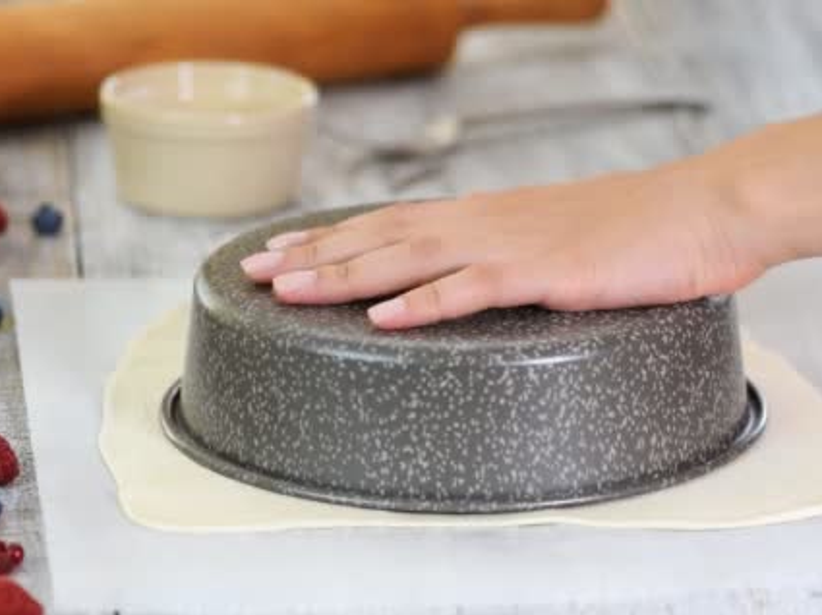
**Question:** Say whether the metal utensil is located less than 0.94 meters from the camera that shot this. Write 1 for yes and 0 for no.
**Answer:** 0

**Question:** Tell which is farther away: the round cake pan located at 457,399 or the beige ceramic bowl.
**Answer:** the beige ceramic bowl

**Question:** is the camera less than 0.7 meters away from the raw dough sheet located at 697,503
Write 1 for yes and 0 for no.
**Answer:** 0

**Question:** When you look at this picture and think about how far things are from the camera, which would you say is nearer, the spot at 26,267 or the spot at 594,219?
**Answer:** the spot at 594,219

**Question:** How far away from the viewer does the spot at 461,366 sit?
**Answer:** 1.04 meters

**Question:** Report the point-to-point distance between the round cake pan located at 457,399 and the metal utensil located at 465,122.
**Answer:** 0.52 meters

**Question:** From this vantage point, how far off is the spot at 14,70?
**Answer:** 1.49 meters

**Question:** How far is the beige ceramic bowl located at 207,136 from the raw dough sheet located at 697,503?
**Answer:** 0.39 meters

